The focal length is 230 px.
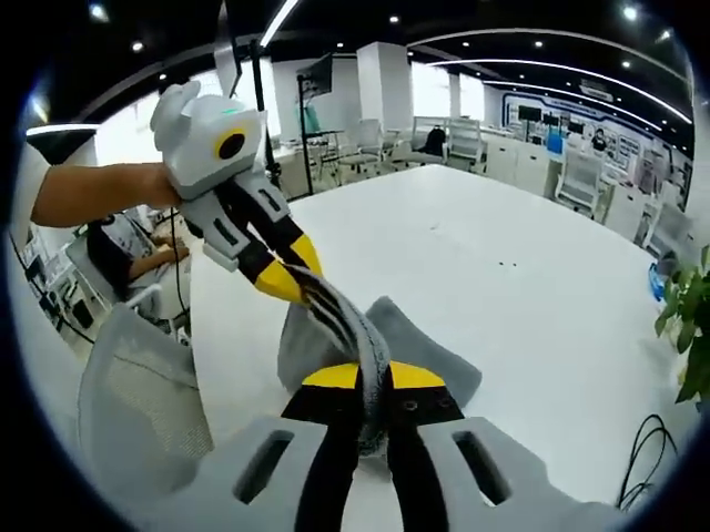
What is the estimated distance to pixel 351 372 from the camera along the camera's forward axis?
0.313 ft

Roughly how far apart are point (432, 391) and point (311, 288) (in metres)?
0.121

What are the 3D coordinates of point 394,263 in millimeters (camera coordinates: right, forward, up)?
(53, 473, -8)

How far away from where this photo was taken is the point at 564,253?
450 mm

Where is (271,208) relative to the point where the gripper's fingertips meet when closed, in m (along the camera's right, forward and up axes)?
(-0.096, 0.064, 0.100)

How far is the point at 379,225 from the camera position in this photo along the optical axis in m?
0.612

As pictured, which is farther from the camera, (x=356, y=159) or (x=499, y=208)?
(x=356, y=159)

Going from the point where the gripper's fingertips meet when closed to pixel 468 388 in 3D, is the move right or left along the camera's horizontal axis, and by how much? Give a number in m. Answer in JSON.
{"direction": "right", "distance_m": 0.114}

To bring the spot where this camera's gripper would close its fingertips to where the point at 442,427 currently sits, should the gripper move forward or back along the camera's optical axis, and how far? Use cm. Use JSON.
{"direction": "back", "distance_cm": 7.3}

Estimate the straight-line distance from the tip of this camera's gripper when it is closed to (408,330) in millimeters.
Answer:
188

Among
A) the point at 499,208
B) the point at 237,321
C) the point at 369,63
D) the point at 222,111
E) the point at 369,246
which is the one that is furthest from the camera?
the point at 369,63

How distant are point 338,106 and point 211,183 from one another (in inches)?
201.05

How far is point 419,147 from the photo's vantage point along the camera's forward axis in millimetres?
2761

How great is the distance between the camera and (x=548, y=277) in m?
0.390

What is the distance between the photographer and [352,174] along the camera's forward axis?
3561mm

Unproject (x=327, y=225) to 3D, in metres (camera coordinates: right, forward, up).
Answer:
(-0.111, 0.638, 0.093)

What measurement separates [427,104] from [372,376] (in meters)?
6.332

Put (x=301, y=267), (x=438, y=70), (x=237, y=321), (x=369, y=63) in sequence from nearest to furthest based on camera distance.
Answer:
(x=301, y=267)
(x=237, y=321)
(x=369, y=63)
(x=438, y=70)

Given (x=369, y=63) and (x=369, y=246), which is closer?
(x=369, y=246)

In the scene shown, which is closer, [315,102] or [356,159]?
[356,159]

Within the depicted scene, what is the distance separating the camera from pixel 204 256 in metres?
0.566

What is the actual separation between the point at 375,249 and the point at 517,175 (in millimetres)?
2469

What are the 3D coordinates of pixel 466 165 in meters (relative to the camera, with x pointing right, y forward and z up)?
(1.214, 2.570, 1.156)

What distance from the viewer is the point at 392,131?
3.483 meters

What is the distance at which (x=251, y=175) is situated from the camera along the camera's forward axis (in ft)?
0.611

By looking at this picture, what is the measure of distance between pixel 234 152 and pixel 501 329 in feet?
1.306

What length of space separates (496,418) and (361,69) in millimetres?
5273
